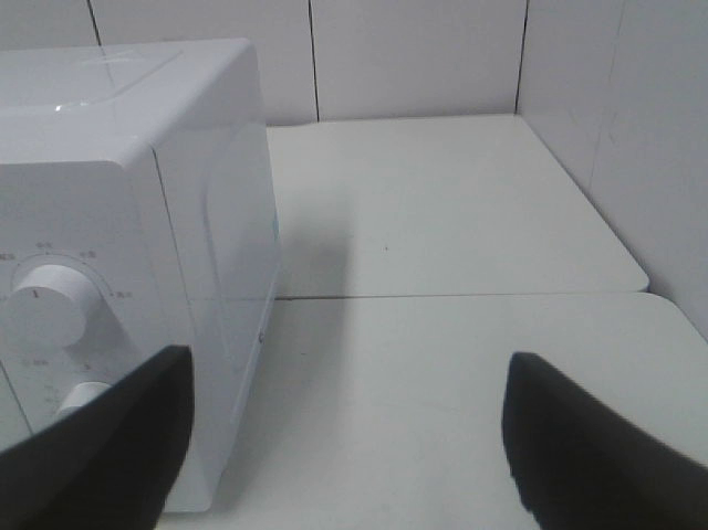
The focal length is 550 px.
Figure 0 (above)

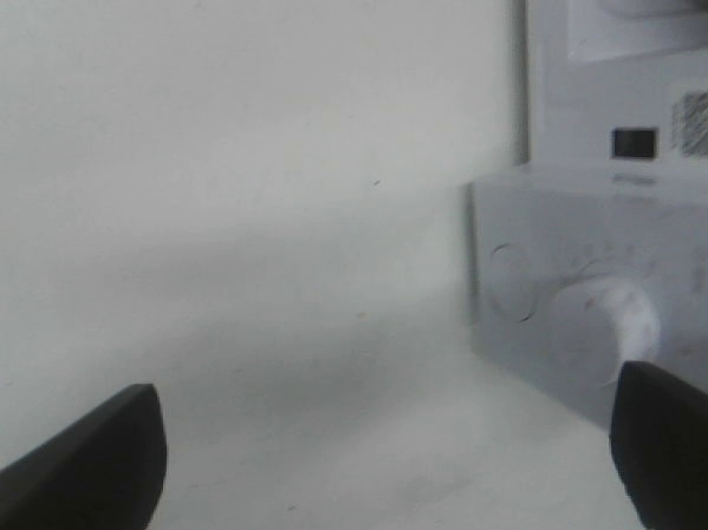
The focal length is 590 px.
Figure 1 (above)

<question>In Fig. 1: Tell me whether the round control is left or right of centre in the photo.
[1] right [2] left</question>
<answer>1</answer>
